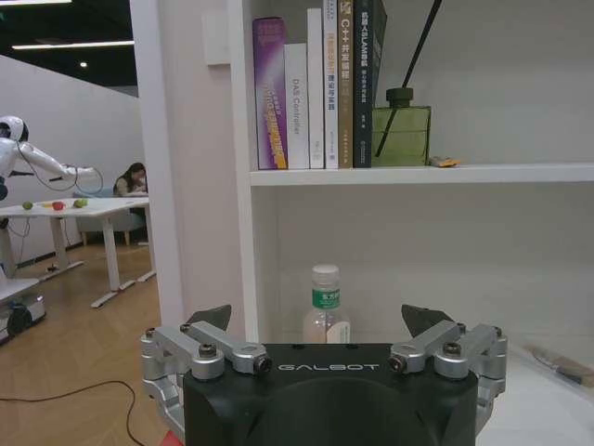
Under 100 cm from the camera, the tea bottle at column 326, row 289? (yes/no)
Yes

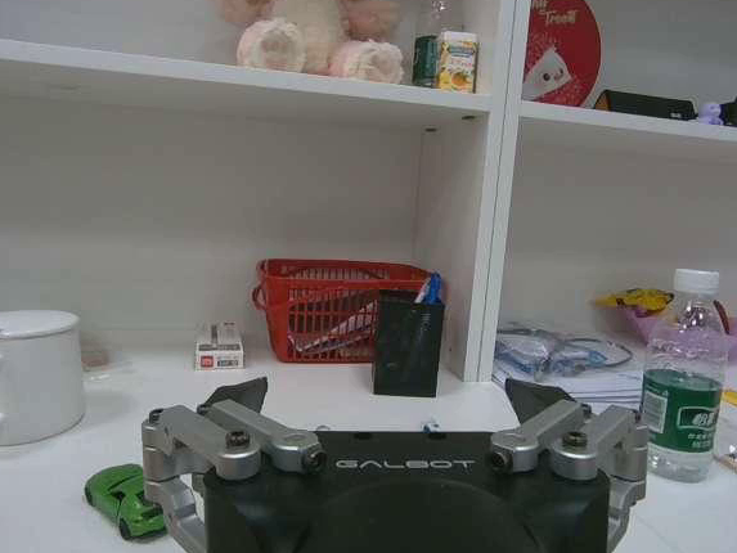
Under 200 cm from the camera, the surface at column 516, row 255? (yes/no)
Yes

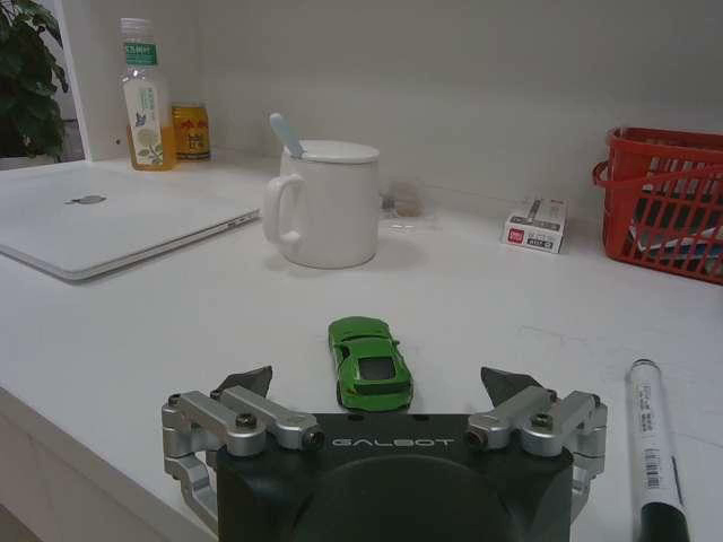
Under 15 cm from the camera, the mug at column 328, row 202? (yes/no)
No

